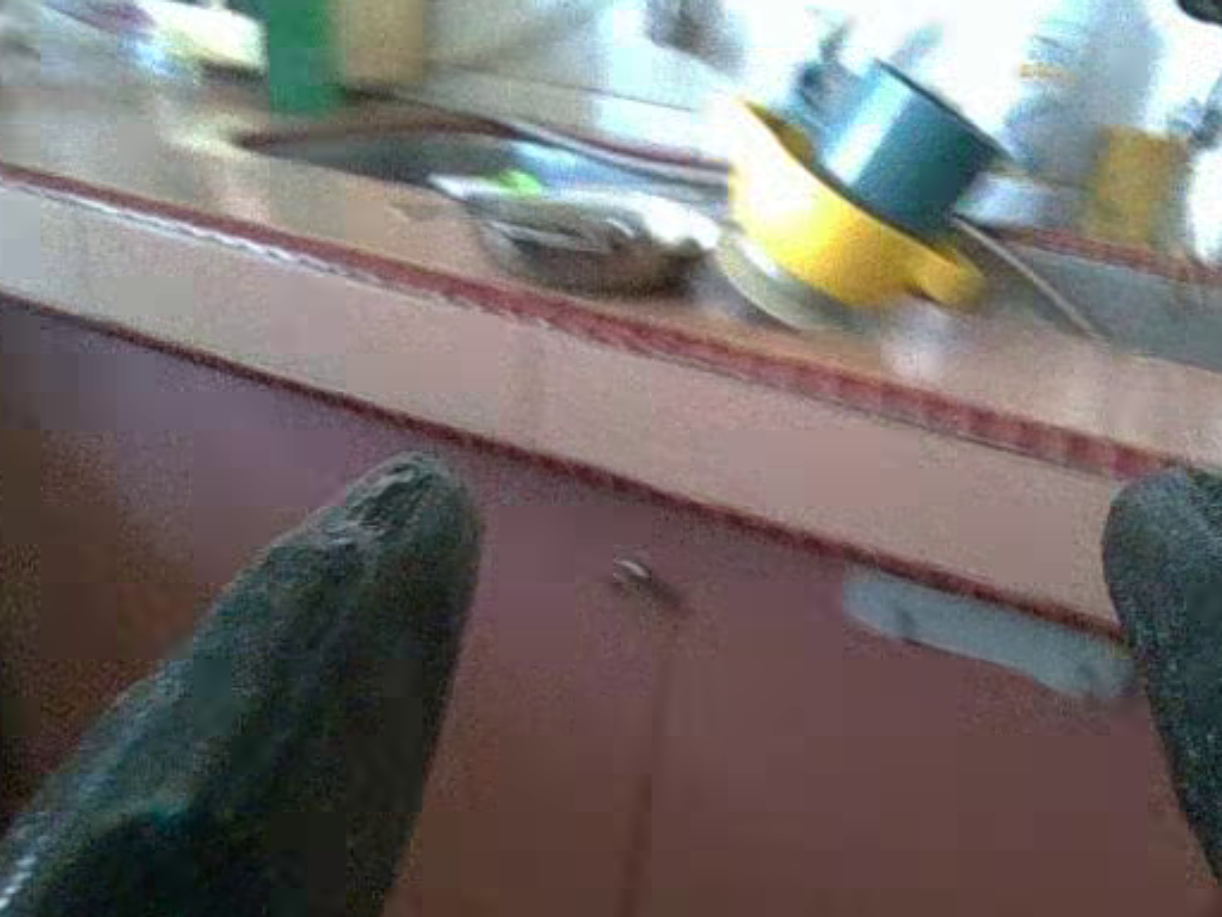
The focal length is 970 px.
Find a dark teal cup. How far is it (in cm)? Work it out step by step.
Location: (896, 146)
Edge pixels: (836, 103), (960, 197)
Size in the image = √((960 - 836)² + (197 - 103)²) = 156 px
Real size ≈ 6.9 cm
Depth = focal length × real size / size in the image = 970 × 6.9 / 156 = 42.9 cm
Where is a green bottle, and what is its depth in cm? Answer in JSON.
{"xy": [311, 37], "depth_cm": 77.3}
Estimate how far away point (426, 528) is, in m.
0.085
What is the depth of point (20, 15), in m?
0.917
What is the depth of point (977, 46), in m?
0.830
